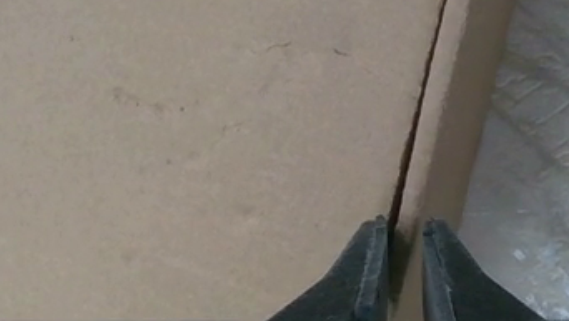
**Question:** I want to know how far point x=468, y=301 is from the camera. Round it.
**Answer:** 9 cm.

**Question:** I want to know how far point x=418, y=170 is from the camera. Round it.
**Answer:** 15 cm.

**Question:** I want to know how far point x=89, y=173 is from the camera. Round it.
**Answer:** 18 cm.

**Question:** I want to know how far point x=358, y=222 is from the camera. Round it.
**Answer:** 15 cm.

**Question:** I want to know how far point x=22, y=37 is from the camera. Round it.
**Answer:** 18 cm.

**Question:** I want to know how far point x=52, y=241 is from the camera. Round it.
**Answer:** 18 cm.

